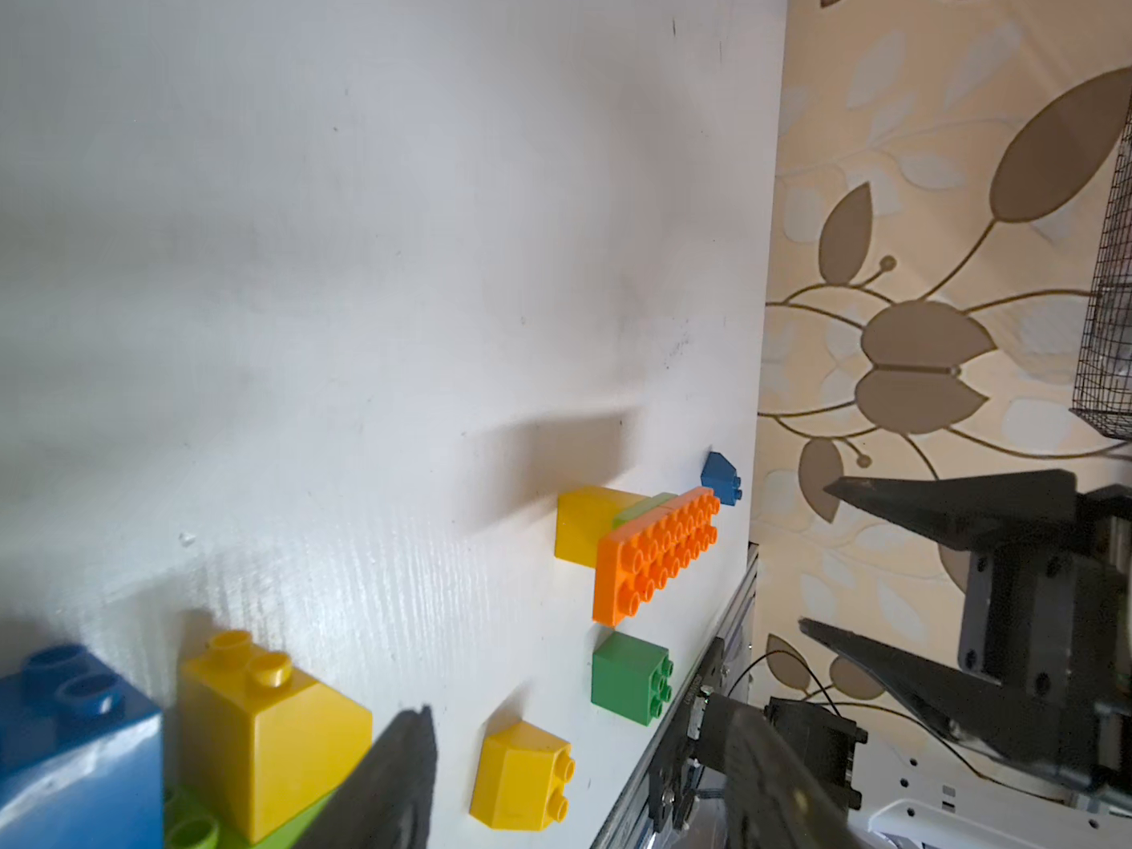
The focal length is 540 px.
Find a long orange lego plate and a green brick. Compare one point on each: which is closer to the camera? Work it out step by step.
Long orange lego plate: pixel (650, 548), depth ≈ 21.8 cm
Green brick: pixel (628, 682), depth ≈ 31.8 cm
Comparison: 21.8 < 31.8
Closer to the camera: long orange lego plate
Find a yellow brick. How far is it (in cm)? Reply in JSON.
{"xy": [276, 735], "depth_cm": 11.4}
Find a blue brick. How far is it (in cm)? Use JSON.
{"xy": [3, 795], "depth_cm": 7.7}
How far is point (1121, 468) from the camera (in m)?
0.575
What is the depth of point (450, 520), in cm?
20.2
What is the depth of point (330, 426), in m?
0.154
